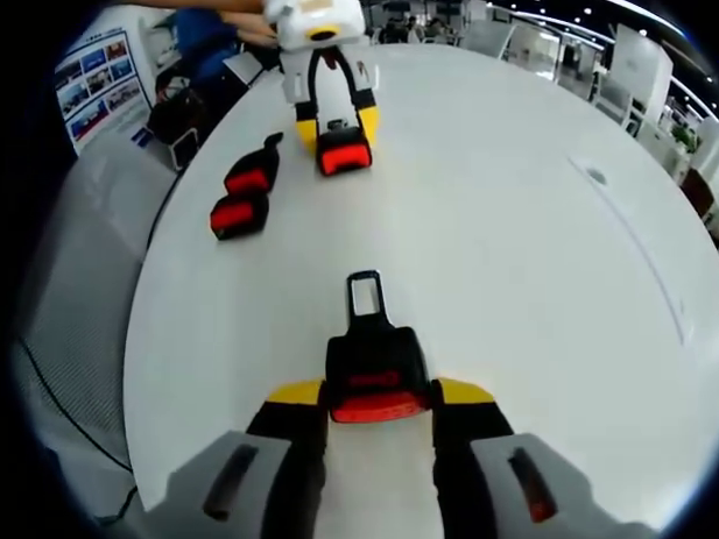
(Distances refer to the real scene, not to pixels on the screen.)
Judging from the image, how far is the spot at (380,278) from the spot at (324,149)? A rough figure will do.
roughly 0.14 meters
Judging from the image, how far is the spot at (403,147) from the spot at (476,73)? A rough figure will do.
roughly 0.55 meters
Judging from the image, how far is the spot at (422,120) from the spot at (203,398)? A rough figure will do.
roughly 0.39 meters
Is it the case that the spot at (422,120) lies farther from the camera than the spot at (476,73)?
no
